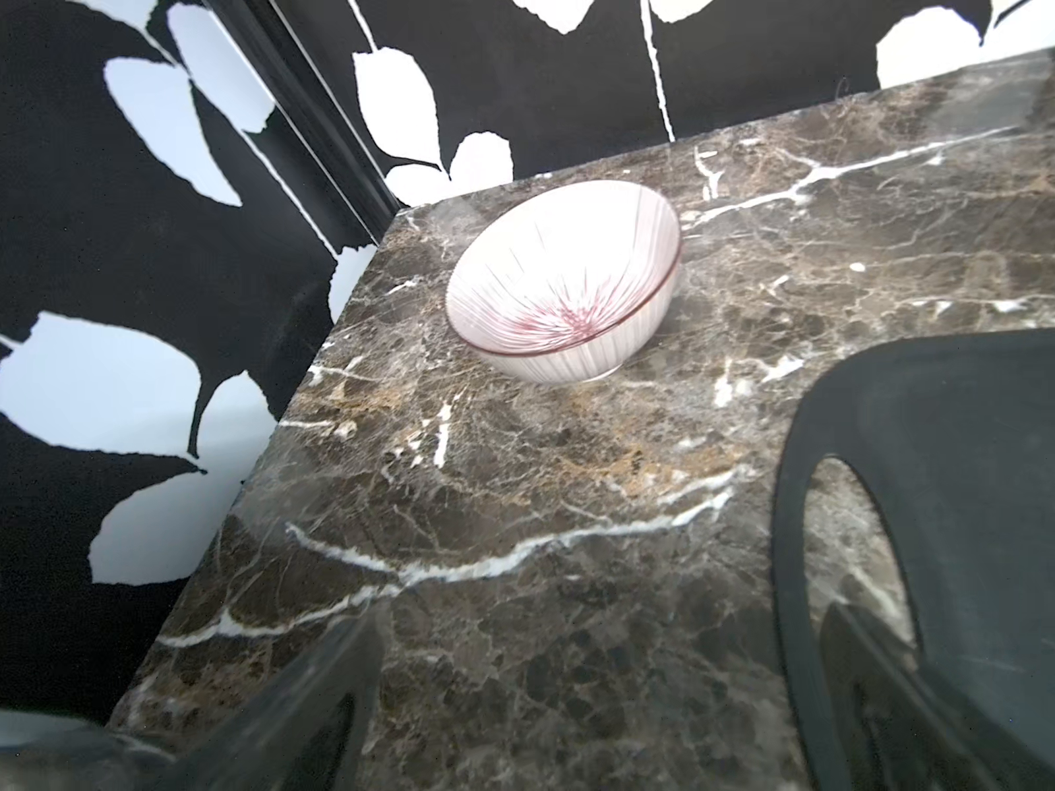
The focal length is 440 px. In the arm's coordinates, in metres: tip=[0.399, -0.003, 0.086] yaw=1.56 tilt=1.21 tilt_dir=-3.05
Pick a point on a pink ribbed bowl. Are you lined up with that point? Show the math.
Pink ribbed bowl: pixel (560, 284)
Spot straight below the gripper: (649, 698)
Gap right in the picture: about -0.030 m
Gap up in the picture: about 0.184 m
Picture right, in the arm's axes = (cos(yaw), sin(yaw)) = (cos(1.56), sin(1.56)) = (0.011, 1.000)
Picture up, in the arm's axes = (-sin(yaw), cos(yaw)) = (-1.000, 0.011)
Move = gap right * picture right + gap up * picture up = -0.030 * (0.011, 1.000) + 0.184 * (-1.000, 0.011) = (-0.184, -0.028) m
New position = tip + move = (0.399, -0.003) + (-0.184, -0.028) = (0.215, -0.031) m
Length of the move = sqrt((-0.184)^2 + (-0.028)^2) = 0.186 m
Lined up (within 0.02 m)? 0.186 >= 0.02, so no
